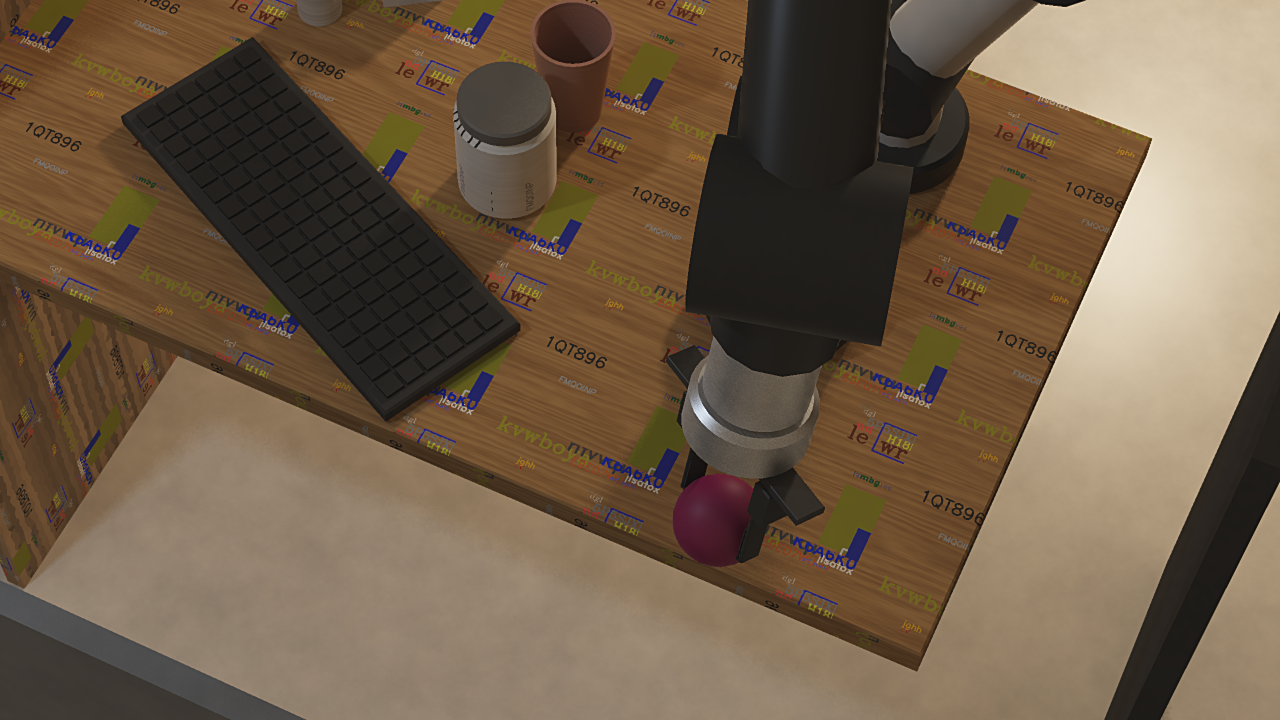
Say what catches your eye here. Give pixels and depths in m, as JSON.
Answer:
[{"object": "keyboard", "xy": [321, 228], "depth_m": 2.001}, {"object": "jar", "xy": [505, 140], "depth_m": 1.938}]

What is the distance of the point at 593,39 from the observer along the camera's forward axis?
2.042m

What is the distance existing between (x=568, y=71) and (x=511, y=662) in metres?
0.784

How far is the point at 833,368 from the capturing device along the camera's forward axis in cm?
196.5

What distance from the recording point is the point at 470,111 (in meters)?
1.944

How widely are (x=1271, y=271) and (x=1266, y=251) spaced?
27 mm

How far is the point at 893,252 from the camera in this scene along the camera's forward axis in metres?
1.297

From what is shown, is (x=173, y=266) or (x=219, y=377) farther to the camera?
(x=219, y=377)

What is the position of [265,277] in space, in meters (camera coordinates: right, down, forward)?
(-0.292, -0.064, 1.981)

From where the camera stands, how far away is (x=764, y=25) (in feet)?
4.297

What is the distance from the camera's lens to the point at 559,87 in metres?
2.014

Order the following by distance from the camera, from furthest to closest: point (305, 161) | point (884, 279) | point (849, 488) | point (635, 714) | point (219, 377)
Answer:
point (219, 377) > point (635, 714) > point (305, 161) > point (849, 488) > point (884, 279)

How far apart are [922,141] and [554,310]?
0.326 m

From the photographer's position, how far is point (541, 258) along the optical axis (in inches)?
79.19

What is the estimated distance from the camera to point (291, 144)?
6.699 ft

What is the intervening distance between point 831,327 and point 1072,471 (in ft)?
4.642

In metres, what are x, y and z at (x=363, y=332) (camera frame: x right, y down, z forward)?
(-0.212, -0.021, 1.953)

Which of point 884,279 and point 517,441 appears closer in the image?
point 884,279
